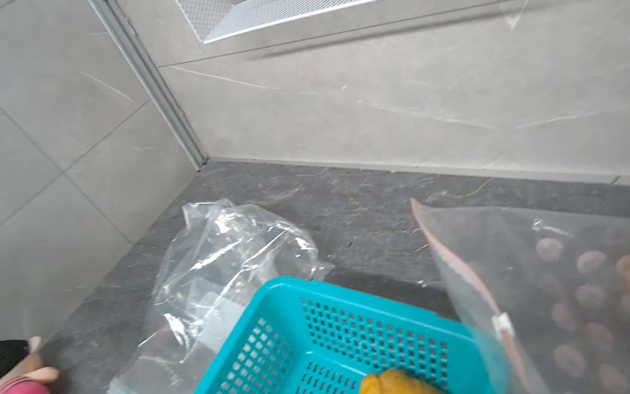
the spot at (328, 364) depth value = 40.5 cm
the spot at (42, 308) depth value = 68.5 cm
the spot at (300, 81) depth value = 65.1 cm
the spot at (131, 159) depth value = 82.4 cm
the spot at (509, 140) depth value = 52.6 cm
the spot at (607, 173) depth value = 48.1 cm
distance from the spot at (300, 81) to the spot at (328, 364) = 46.2 cm
